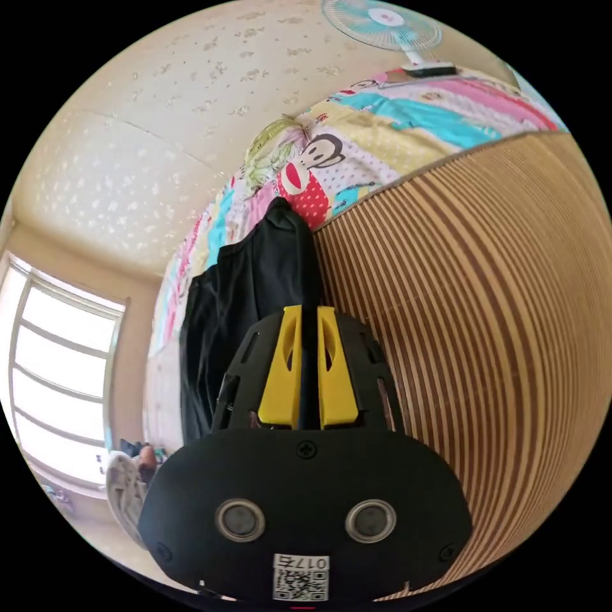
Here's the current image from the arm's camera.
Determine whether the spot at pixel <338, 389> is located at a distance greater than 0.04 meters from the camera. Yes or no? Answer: Yes.
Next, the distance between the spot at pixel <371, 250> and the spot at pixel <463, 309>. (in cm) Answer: 9.2
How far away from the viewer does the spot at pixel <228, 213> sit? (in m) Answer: 0.461
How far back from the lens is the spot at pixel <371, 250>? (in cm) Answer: 15.0
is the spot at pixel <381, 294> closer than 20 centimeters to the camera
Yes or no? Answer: Yes.
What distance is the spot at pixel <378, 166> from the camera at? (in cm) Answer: 16.5
